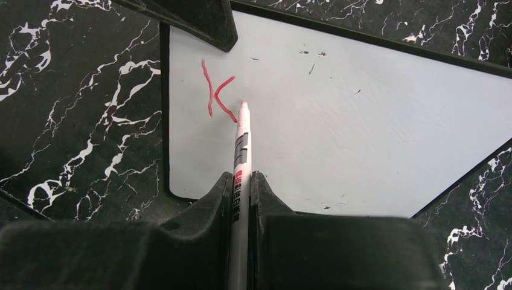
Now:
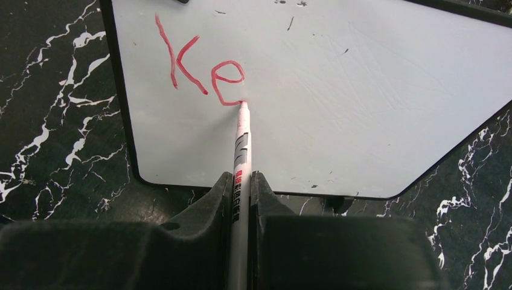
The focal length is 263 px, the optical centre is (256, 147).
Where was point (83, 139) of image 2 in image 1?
[121, 154]
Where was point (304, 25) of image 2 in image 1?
[323, 70]
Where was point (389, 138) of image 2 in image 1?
[398, 166]
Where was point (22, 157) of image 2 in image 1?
[68, 168]
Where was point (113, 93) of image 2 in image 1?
[149, 114]
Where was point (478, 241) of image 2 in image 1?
[491, 273]
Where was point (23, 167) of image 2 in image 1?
[69, 176]
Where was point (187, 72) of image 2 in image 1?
[222, 104]
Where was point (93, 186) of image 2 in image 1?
[126, 196]
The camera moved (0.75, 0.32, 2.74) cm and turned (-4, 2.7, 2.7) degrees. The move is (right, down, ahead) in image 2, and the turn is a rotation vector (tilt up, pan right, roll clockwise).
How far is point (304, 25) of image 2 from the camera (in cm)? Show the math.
Same point in image 1: (323, 70)
Lens distortion: small
Corrected for the turn = (323, 70) rotated by (4, -2.7, -2.7) degrees = (307, 48)
Parallax in y = 48 - 25 = 23 px
Pixels from centre = 48 - 147 = -99 px
Depth = (focal length * move down - pixels from centre * move ahead) / parallax = (263 * 0.32 - (-99) * 2.74) / 23 = (84.16 - (-271.26)) / 23 = 355.42 / 23 = 15.5 cm
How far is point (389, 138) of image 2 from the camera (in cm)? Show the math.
Same point in image 1: (398, 166)
Lens distortion: small
Corrected for the turn = (398, 166) rotated by (4, -2.7, -2.7) degrees = (382, 141)
Parallax in x = 382 - 389 = -7 px, too small to triangulate
Estimated depth ~ 23.2 cm
